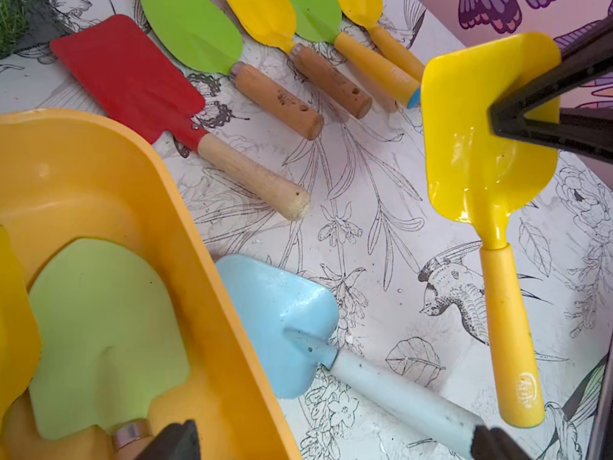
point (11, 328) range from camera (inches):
8.1
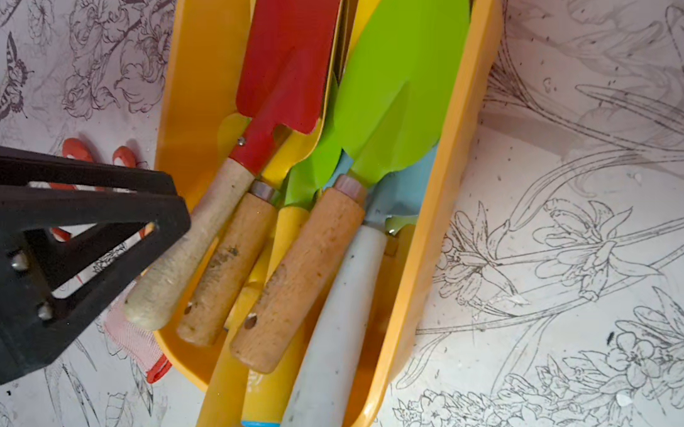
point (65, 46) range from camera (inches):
16.6
